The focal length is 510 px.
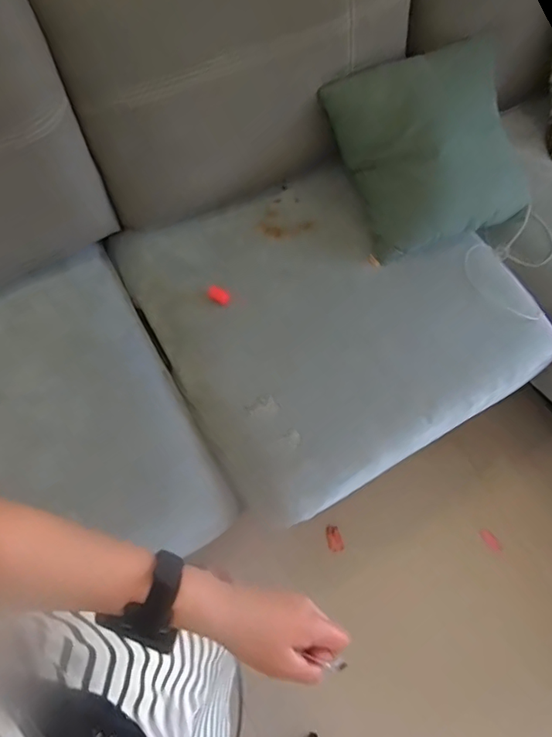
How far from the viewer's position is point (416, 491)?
151.5 centimetres

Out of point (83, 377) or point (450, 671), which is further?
point (450, 671)

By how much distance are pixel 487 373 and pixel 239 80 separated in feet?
2.366

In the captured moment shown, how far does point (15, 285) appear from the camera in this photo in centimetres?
106.2

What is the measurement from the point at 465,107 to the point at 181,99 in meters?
0.573

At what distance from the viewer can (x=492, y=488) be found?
1.466 m

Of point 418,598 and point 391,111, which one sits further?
point 418,598

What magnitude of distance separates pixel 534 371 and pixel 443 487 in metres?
0.542

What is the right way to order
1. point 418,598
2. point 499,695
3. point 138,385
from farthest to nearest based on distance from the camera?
point 418,598
point 499,695
point 138,385

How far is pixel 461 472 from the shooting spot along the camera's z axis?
1.500 m

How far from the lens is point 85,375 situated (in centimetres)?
93.1

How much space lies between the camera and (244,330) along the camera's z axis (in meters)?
0.997

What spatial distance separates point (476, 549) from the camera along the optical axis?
141.8 centimetres

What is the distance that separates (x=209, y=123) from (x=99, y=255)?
0.356 meters

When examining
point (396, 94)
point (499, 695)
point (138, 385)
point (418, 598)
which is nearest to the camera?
point (138, 385)

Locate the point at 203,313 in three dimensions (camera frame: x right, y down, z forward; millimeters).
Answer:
(-146, -109, 1041)

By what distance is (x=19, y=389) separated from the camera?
36.56 inches

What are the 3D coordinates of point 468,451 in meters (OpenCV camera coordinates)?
(0.565, 0.245, 1.508)

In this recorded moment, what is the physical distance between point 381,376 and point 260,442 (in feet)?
0.828

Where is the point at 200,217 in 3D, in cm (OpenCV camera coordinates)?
(-16.7, -33.1, 114.7)

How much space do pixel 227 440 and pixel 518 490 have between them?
3.098ft

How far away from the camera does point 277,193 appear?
115.5 centimetres

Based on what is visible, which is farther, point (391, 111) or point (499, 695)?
point (499, 695)
